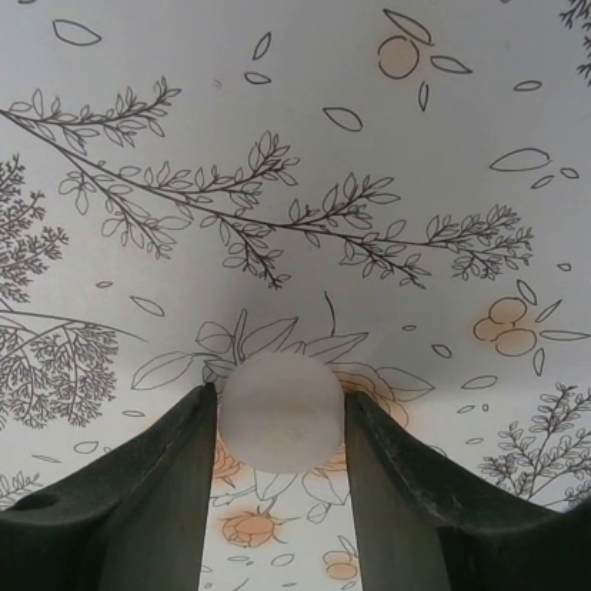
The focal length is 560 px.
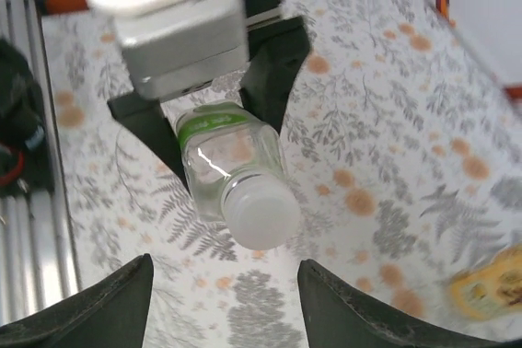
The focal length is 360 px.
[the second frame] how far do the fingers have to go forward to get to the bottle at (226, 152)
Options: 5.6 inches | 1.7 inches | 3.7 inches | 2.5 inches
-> 2.5 inches
